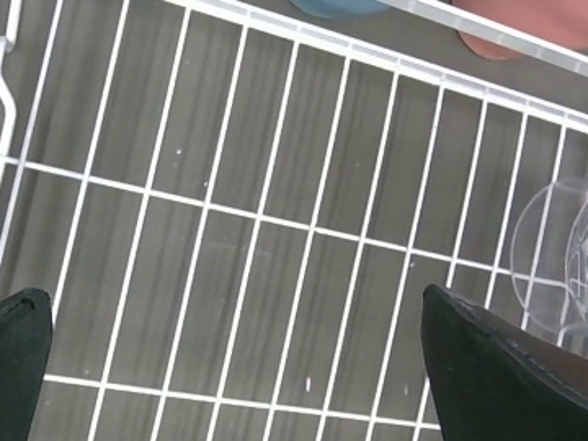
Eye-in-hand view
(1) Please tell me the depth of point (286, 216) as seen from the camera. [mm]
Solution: 341 mm
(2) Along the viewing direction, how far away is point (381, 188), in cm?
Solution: 36.2 cm
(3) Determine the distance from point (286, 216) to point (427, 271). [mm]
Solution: 92 mm
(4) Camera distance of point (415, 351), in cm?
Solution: 37.1 cm
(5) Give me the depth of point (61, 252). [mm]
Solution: 296 mm
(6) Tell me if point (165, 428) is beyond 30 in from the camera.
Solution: no
